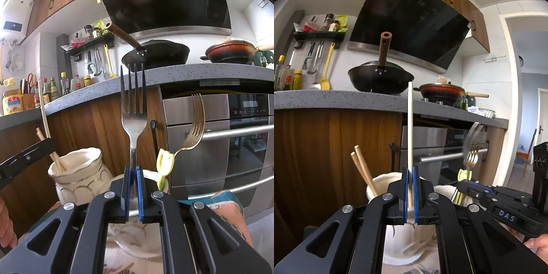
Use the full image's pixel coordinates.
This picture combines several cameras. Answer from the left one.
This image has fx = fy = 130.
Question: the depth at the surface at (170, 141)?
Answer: approximately 14.7 inches

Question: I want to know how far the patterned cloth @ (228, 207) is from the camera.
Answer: approximately 7.1 inches

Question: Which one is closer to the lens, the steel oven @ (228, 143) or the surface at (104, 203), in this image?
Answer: the surface at (104, 203)

